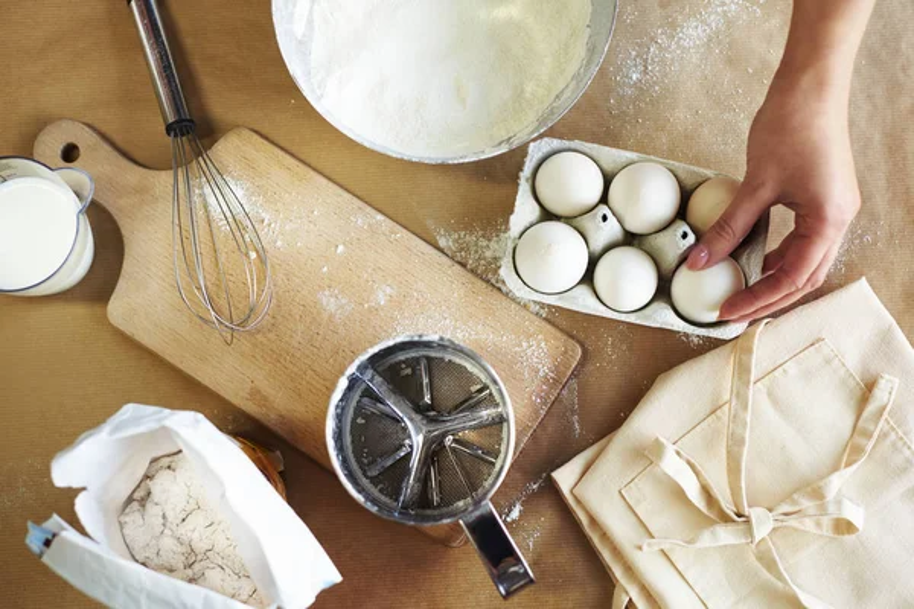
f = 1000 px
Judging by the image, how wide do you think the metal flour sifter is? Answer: It measures about 11.1 cm.
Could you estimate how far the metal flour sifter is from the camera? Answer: The metal flour sifter sits about 59.6 cm away.
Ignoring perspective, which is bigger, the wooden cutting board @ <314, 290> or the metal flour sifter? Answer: The wooden cutting board is bigger.
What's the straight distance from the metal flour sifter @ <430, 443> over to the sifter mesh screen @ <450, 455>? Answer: About 2.0 cm apart.
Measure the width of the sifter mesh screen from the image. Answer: My estimate is 9.9 cm.
